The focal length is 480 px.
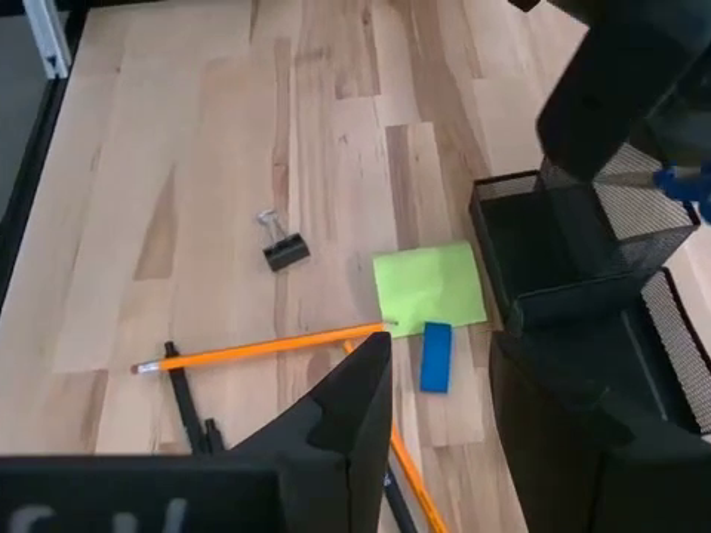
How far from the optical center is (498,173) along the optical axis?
0.404 m

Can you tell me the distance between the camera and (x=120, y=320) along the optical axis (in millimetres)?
385

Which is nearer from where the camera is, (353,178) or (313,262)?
(313,262)

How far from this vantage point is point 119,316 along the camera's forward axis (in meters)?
0.387

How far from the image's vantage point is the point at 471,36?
483 millimetres

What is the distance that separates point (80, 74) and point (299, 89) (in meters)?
0.233

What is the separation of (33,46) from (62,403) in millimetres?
406

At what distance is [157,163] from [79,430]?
0.757ft

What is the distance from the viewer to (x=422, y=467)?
1.010 ft

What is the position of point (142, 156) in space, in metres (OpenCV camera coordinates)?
(-0.192, -0.101, 0.459)

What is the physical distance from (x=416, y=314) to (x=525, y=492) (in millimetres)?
266

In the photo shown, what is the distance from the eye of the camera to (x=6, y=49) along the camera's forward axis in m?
0.551

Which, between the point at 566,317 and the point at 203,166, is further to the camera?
the point at 203,166

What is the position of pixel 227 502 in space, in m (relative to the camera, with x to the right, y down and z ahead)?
(-0.009, 0.017, 0.036)

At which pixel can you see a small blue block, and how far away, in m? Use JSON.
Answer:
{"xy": [434, 357], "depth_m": 0.332}

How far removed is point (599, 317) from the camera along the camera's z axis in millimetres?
334

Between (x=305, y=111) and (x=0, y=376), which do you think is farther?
(x=305, y=111)

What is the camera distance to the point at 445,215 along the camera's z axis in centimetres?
39.2
